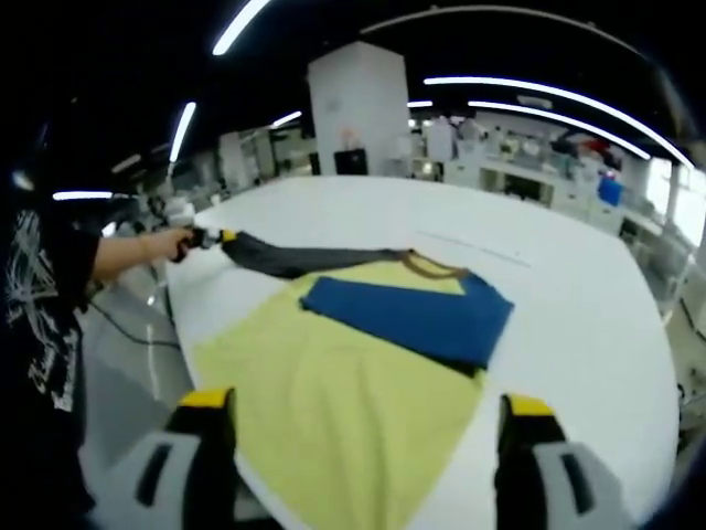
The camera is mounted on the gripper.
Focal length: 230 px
How far off is pixel <490, 433> from whoever took this picture?

6.9 inches.

Looking at this photo, what's the depth of the garment at pixel <353, 387>?

9.6 inches.

What depth would a depth sensor at the camera report for pixel <207, 212>?

50.0 inches.

Is it pixel <310, 136> or pixel <398, 426> that's farther from the camera?

Pixel <310, 136>.

